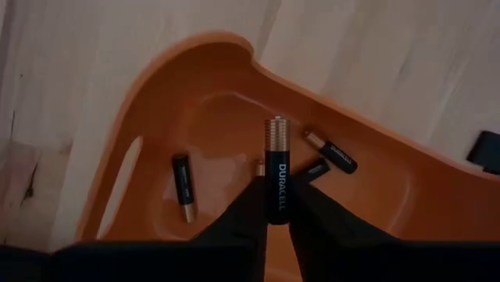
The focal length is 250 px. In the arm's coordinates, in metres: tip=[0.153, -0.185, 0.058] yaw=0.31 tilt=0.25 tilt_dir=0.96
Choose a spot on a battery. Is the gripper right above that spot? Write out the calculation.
Battery: at (276, 168)
Spot straight below the gripper: (249, 154)
Gap right in the picture ~ -0.005 m (as if seen from straight overhead; perspective puts the point's pixel right of the landing spot)
Gap up in the picture ~ 0.014 m (as if seen from straight overhead; perspective puts the point's pixel below the landing spot)
Picture right, in the arm's axes = (cos(yaw), sin(yaw)) = (cos(0.31), sin(0.31)) = (0.952, 0.305)
Picture up, in the arm's axes = (-sin(yaw), cos(yaw)) = (-0.305, 0.952)
Move = gap right * picture right + gap up * picture up = -0.005 * (0.952, 0.305) + 0.014 * (-0.305, 0.952) = (-0.009, 0.012) m
Goal = tip + move = (0.153, -0.185) + (-0.009, 0.012) = (0.144, -0.173) m
Distance to move = sqrt((-0.009)**2 + 0.012**2) = 0.015 m
Lined up (within 0.02 m)? 0.015 < 0.02, so yes
